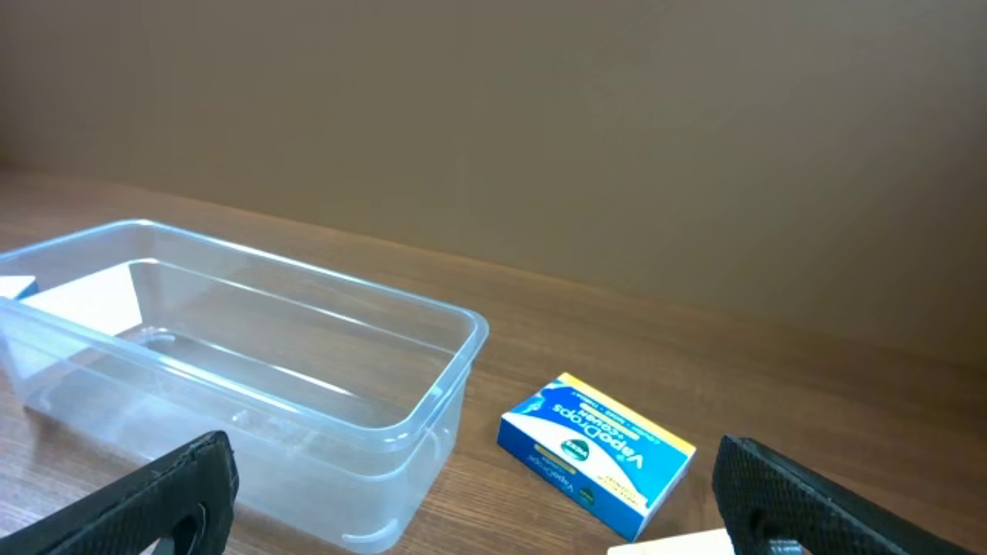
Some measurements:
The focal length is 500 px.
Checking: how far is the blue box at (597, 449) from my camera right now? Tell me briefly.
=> Close to 331 mm.
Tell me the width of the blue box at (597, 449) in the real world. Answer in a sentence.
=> That'd be about 110 mm.
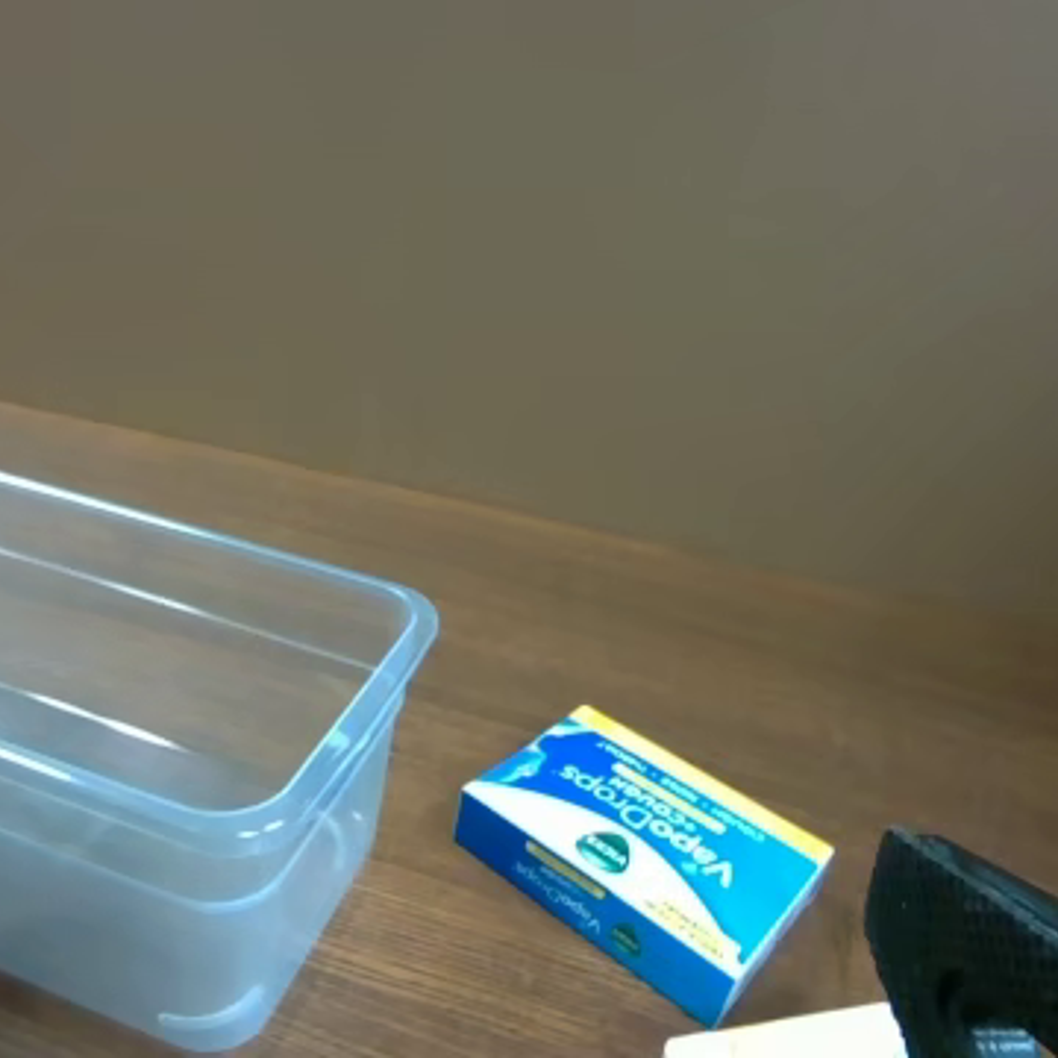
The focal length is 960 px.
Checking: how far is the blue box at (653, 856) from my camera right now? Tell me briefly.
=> Close to 330 mm.
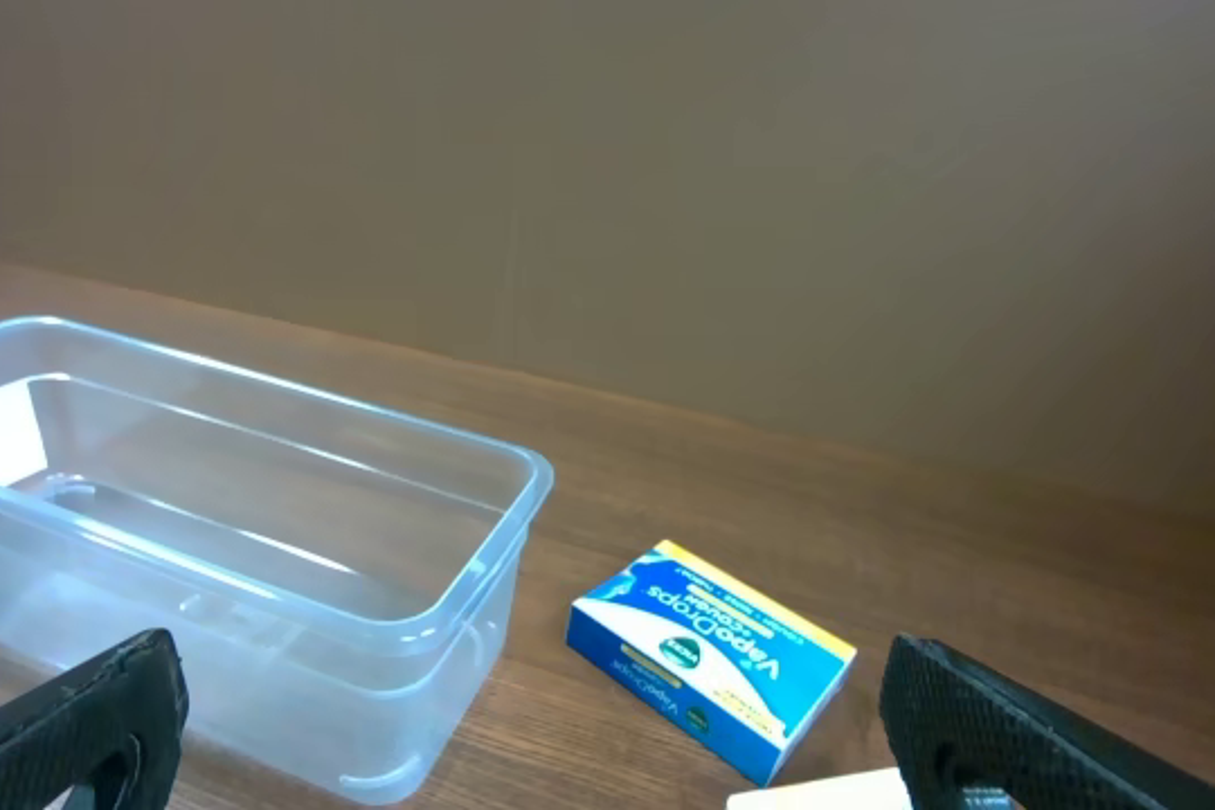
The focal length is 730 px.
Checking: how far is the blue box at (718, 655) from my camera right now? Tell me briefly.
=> Close to 330 mm.
